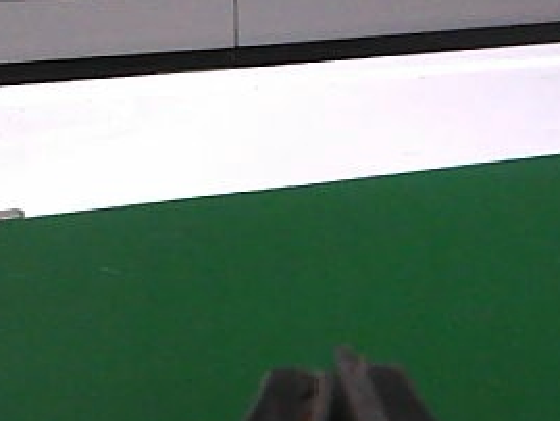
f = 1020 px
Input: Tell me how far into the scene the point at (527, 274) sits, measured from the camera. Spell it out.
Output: Thirty-eight centimetres
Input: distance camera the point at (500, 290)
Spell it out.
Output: Thirty-seven centimetres
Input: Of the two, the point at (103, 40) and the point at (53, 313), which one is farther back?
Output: The point at (103, 40)
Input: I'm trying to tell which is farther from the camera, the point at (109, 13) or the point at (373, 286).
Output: The point at (109, 13)
